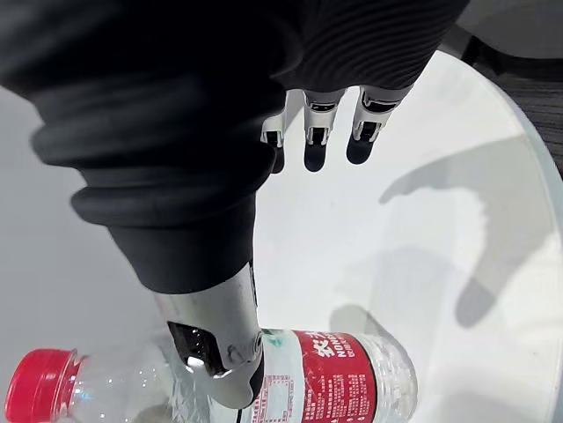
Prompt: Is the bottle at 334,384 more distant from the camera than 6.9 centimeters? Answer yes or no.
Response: Yes.

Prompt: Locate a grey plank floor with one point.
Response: The camera can't see the grey plank floor from here.

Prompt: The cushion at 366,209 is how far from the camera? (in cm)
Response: I can't find the cushion in this picture.

